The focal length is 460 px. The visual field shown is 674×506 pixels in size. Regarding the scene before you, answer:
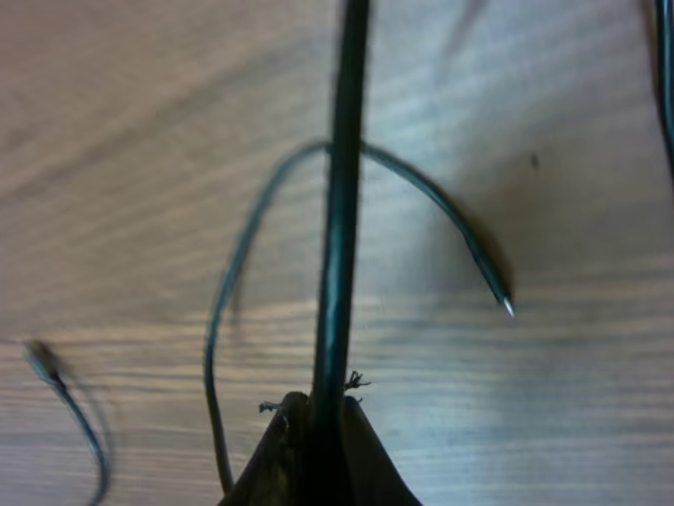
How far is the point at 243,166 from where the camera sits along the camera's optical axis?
8.59 inches

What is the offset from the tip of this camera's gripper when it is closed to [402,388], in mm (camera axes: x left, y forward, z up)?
(-33, 130, -32)

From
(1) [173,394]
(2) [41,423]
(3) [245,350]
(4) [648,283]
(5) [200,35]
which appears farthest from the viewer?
(2) [41,423]

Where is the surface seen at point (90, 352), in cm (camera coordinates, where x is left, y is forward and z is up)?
(15.3, 28.0, -6.2)

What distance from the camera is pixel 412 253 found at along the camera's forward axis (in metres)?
0.205

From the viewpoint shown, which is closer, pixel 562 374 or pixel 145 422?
pixel 562 374

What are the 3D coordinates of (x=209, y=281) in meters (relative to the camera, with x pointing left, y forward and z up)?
(0.067, 0.241, -0.015)

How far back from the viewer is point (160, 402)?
0.274 meters

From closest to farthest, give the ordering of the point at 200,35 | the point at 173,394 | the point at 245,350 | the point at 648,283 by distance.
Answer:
the point at 648,283, the point at 200,35, the point at 245,350, the point at 173,394

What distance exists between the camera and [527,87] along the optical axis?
6.92 inches

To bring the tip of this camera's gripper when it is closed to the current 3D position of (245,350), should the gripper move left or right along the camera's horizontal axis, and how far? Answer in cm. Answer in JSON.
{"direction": "left", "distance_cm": 4.8}

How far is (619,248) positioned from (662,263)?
0.053 ft

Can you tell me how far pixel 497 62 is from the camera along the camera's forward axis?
176mm

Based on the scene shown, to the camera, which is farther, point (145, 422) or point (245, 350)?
point (145, 422)

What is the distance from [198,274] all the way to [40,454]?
0.209 m

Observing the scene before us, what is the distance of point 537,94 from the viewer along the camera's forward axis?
17.5cm

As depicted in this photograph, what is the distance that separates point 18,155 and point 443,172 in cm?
23.7

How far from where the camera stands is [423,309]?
21.1 cm

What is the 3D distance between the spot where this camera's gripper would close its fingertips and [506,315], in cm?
13.0

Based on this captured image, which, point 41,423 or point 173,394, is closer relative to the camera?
point 173,394

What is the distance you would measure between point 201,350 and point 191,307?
0.026m

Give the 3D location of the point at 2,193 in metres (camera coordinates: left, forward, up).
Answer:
(0.201, 0.268, 0.036)

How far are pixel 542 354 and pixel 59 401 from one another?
0.299 metres

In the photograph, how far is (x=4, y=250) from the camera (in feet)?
0.917

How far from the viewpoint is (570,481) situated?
212 mm

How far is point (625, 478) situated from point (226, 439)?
20.4cm

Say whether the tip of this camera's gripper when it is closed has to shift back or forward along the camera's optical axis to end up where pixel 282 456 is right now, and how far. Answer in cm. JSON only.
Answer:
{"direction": "back", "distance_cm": 3.0}
